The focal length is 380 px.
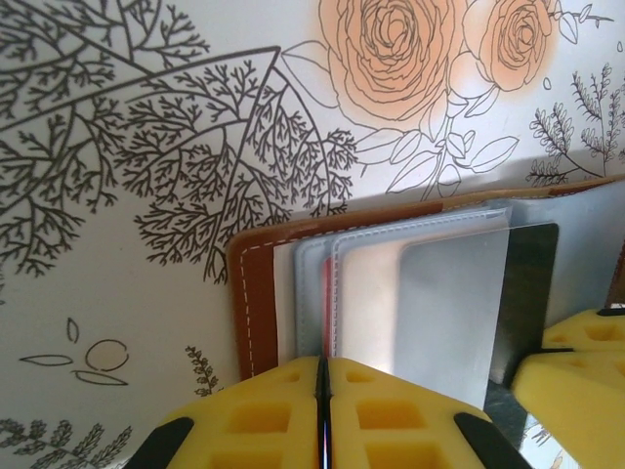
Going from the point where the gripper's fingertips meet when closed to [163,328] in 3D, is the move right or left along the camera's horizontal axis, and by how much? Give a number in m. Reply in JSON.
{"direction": "left", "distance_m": 0.033}

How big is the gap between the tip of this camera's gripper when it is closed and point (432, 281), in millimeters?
37

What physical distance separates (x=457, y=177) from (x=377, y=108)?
35mm

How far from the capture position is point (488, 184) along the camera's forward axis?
0.373ft

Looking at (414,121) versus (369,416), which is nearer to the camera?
(369,416)

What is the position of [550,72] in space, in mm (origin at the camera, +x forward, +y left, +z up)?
(112, -70, 48)

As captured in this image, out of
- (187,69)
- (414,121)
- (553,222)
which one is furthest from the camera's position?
(553,222)

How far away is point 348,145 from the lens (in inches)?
3.38

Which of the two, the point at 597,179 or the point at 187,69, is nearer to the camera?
the point at 187,69

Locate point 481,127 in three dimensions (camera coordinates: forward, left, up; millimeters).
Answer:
(105, -46, 30)

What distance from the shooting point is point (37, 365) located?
68 millimetres

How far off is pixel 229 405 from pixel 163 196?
40mm

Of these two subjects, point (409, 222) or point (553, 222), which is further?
point (553, 222)

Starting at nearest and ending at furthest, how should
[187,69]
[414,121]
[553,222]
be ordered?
1. [187,69]
2. [414,121]
3. [553,222]

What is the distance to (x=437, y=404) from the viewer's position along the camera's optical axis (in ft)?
0.22

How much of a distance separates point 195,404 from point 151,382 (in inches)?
0.73

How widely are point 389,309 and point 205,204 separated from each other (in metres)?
0.05

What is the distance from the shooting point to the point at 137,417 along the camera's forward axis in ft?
0.27

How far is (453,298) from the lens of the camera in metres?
0.10

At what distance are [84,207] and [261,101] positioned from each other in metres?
0.04

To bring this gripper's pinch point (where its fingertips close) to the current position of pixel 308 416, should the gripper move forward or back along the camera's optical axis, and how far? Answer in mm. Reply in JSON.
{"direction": "back", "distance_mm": 31}

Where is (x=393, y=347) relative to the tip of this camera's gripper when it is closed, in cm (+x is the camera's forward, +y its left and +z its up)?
(0.7, -1.9, 0.4)

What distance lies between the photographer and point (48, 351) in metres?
0.07

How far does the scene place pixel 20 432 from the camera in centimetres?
7.1

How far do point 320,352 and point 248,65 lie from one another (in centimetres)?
6.6

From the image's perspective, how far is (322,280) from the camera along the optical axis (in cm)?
8.7

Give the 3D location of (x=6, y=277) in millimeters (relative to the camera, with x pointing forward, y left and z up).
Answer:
(62, 51, -7)
